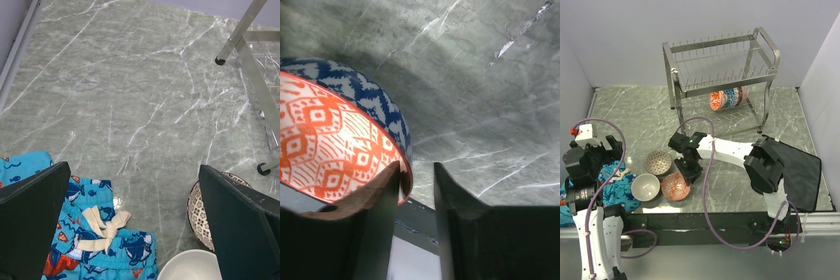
The cream-white bowl seen at (202, 269) lies to the gripper's right.
The dish rack seen at (272, 105) lies to the gripper's right.
The brown-grey patterned bowl seen at (195, 213) lies to the gripper's right.
